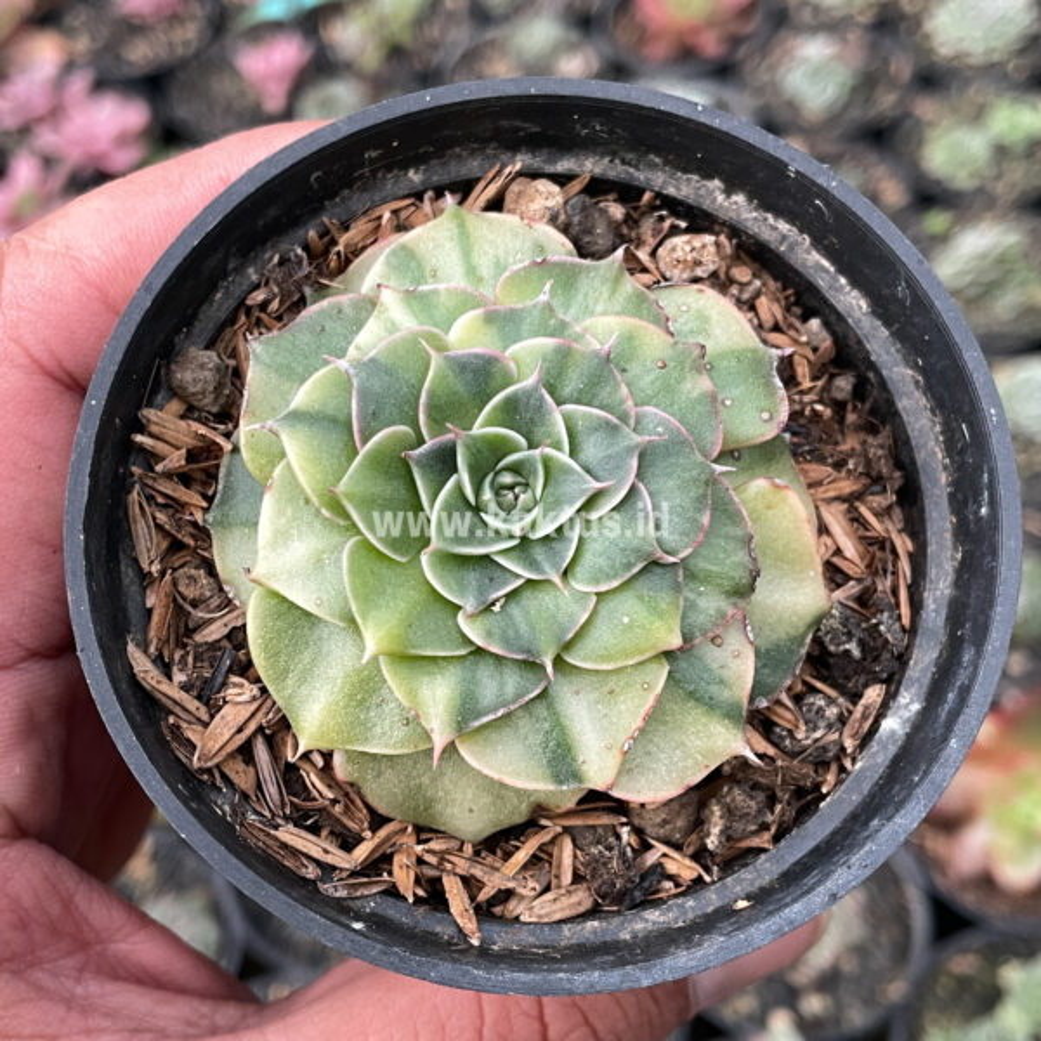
**How far is the black plastic pot at (864, 330) from where the picture was taken?**
Roughly 0.153 m

**i need the depth for the variegated succulent rosette at (516, 524)**
Roughly 0.134 m

**How far is the pot rim at (606, 925) from where the picture was taken?**
Roughly 0.145 m

**In this picture, how far from the camera is the spot at (592, 238)?**
Roughly 0.155 m

**How far does the spot at (221, 332) lie from the point of view of this shot?**
Roughly 0.155 m

